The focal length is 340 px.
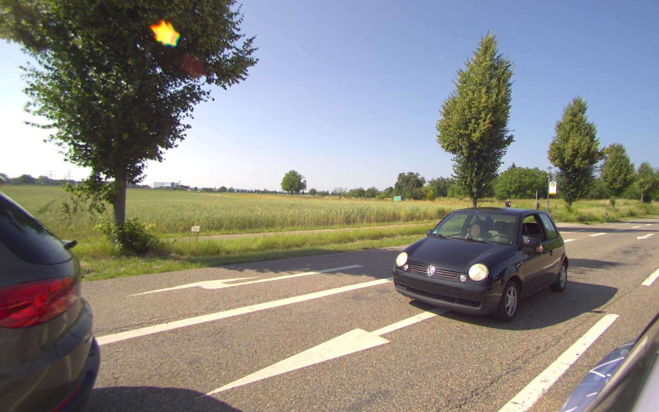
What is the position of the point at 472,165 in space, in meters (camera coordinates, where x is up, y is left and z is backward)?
(2.28, -8.36, -20.19)

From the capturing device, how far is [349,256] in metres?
9.31

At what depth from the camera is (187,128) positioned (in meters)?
9.99

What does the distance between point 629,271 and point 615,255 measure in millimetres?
2731

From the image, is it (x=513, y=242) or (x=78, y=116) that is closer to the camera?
(x=513, y=242)

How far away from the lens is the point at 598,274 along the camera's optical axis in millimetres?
7501

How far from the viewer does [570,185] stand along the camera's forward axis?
3376 cm

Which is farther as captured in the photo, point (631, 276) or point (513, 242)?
point (631, 276)

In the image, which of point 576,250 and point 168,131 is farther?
point 576,250

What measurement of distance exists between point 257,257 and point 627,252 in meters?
11.3

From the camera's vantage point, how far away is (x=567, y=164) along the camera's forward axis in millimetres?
33302

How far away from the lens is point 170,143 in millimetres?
9781

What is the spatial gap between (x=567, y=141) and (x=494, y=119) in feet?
66.1

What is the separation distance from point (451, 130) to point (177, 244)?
16310mm

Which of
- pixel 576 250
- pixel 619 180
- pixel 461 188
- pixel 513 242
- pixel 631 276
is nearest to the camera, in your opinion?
pixel 513 242

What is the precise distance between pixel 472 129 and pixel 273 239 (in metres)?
14.1

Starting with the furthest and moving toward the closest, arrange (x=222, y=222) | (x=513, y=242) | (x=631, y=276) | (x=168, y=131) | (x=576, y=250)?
(x=222, y=222)
(x=576, y=250)
(x=168, y=131)
(x=631, y=276)
(x=513, y=242)

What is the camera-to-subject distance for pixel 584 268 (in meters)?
8.11

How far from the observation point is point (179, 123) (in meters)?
9.97

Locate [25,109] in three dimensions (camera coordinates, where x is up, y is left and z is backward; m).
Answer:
(2.21, 7.21, -8.04)

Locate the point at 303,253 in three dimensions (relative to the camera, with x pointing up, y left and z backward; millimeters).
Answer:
(-1283, 721, -9666)

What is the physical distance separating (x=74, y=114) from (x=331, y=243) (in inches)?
338

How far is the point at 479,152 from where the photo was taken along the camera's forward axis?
20.1m
